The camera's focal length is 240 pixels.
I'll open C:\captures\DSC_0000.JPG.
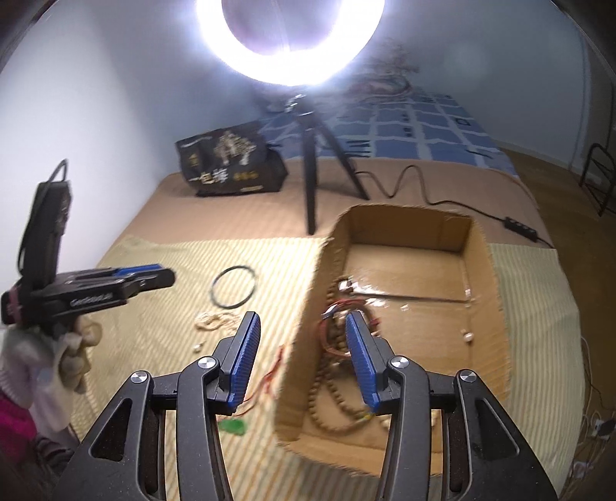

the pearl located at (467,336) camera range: 0.19 meters
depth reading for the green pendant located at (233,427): 0.19 meters
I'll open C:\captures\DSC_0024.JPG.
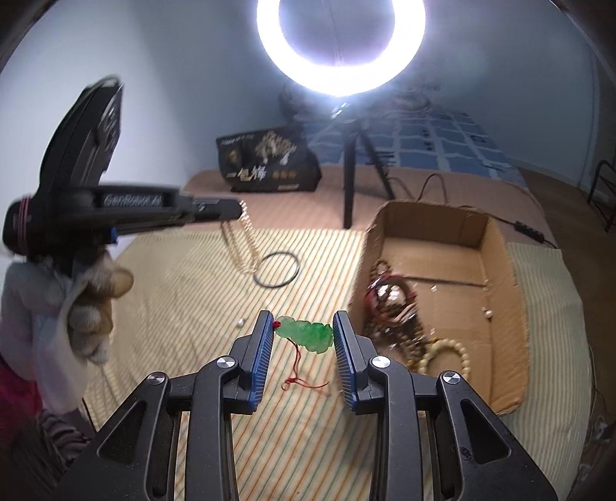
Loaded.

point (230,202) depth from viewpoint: 0.17 meters
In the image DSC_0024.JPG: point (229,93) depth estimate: 0.74 meters
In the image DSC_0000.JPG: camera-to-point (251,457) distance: 0.16 meters
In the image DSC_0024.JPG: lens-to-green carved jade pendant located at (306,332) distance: 0.11 meters
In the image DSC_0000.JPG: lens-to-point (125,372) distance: 0.24 meters
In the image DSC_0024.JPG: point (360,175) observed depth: 0.51 meters
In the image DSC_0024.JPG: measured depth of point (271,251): 0.38 meters
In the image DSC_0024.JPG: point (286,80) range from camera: 0.92 meters
